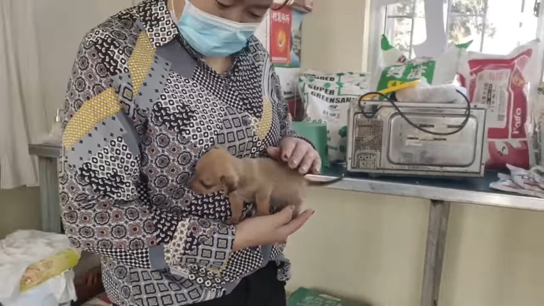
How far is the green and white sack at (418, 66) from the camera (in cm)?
129.3
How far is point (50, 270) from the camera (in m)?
1.29
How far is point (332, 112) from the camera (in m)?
1.37
